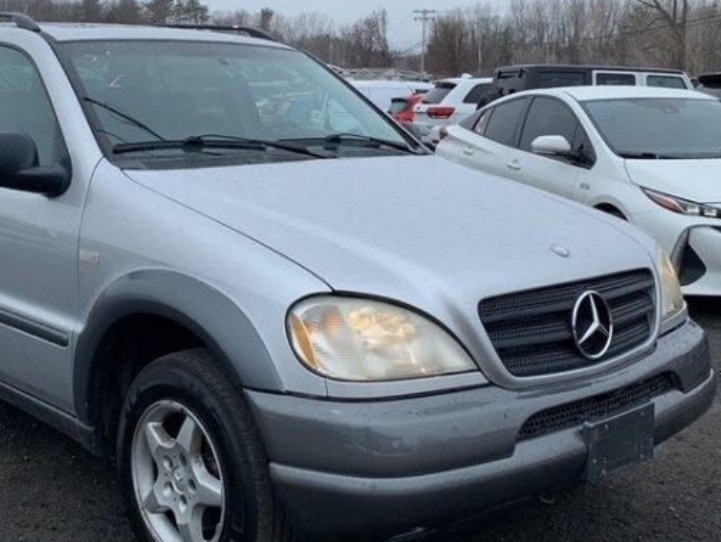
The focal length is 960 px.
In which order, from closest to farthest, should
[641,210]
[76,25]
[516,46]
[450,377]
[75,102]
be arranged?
[450,377] → [75,102] → [76,25] → [641,210] → [516,46]

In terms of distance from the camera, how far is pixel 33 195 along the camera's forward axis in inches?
135

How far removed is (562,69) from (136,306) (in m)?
13.0

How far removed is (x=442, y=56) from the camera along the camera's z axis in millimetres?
79318

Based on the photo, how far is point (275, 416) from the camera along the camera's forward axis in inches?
105

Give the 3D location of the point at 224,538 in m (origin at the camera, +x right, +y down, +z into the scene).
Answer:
(-0.40, 0.78, 2.87)

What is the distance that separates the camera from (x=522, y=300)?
2.88m

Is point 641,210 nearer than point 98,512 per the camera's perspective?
No

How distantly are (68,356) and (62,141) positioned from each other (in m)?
0.79

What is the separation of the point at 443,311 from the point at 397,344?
0.53 feet

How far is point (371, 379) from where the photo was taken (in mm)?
2657

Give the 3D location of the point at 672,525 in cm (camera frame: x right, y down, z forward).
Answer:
(112, 91, 371)

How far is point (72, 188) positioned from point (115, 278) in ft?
1.45

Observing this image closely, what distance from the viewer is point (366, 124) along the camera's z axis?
4344 mm

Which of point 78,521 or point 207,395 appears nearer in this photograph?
point 207,395

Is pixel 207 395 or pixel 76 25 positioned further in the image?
pixel 76 25

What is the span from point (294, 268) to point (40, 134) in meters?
1.44

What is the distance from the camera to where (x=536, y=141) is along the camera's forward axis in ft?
23.5

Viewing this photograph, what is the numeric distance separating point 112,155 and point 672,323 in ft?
6.67

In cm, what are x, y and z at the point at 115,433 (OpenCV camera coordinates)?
(-85, 56, 332)

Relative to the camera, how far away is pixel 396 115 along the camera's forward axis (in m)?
16.4

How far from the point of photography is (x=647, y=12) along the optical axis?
2617 inches

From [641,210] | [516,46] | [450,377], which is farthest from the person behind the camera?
[516,46]
